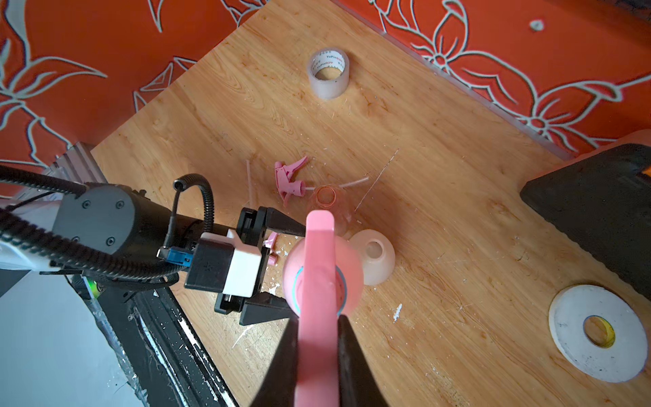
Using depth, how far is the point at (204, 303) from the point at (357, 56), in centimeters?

About 60.9 cm

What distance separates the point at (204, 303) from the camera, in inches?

About 17.1 in

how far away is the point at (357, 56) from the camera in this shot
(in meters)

About 0.554 m

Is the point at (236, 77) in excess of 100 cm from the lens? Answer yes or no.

No

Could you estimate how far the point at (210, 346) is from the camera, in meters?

About 0.412 m

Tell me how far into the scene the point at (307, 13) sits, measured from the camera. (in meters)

About 0.612 m

